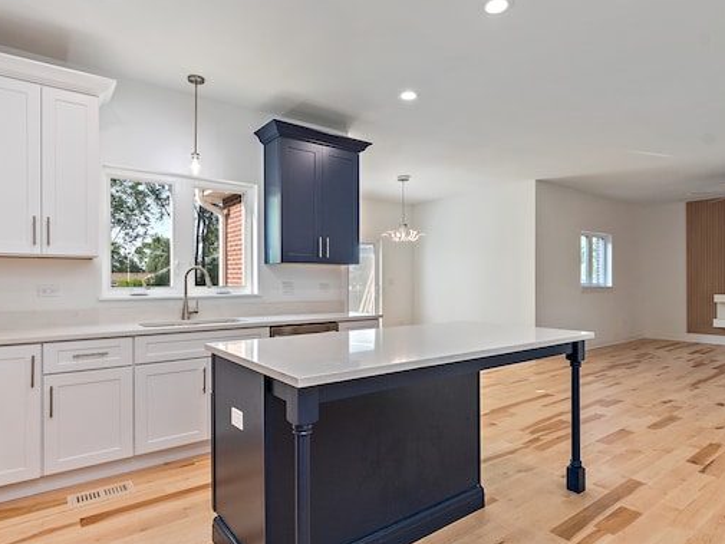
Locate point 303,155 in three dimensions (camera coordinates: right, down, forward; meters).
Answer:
(-0.50, -0.99, 3.83)

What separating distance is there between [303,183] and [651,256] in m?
7.89

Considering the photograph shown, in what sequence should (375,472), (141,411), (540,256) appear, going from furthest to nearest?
1. (540,256)
2. (141,411)
3. (375,472)

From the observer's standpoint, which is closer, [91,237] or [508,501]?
[508,501]

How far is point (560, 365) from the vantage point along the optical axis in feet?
19.9

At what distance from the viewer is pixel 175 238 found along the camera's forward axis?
359 cm

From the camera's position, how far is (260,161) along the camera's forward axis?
3938mm

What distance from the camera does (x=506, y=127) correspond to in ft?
14.5

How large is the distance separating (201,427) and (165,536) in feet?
3.17

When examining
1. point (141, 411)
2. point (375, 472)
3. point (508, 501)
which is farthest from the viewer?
point (141, 411)

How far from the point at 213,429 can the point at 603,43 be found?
10.6 feet

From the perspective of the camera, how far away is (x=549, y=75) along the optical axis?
328cm

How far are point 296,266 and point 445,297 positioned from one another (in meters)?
4.63

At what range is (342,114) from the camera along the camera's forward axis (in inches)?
161

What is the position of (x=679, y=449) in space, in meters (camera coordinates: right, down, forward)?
(2.23, 1.25, 3.04)

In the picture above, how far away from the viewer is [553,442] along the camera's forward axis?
3.20 meters

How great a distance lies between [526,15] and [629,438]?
3.01 m

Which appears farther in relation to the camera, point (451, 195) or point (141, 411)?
point (451, 195)

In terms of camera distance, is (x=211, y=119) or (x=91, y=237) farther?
(x=211, y=119)

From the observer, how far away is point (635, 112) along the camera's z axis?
13.0ft

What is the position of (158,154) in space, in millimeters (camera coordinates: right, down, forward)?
(-1563, -903, 3469)

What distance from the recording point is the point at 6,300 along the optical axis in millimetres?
2869

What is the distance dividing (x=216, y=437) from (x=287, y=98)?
9.05 ft
